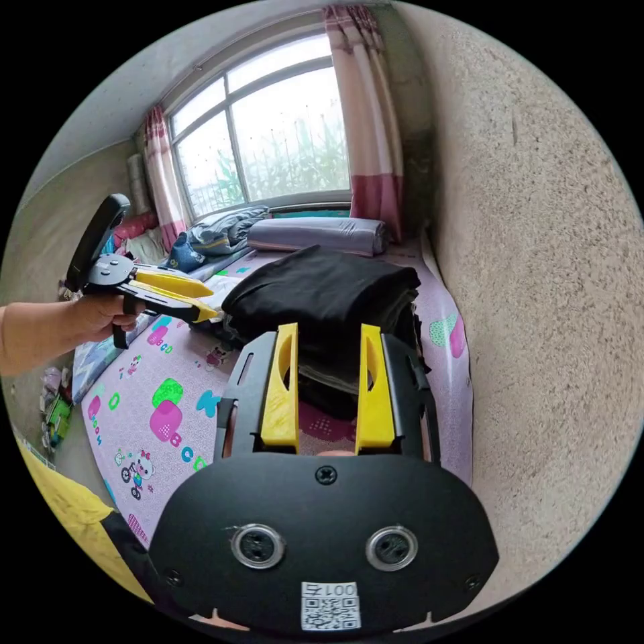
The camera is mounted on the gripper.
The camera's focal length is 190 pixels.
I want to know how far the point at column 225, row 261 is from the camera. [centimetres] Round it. 113 cm
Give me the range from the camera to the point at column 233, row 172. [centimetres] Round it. 138 cm
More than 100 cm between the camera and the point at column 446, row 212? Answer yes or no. no
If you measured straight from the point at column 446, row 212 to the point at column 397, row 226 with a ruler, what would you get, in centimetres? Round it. 39 cm
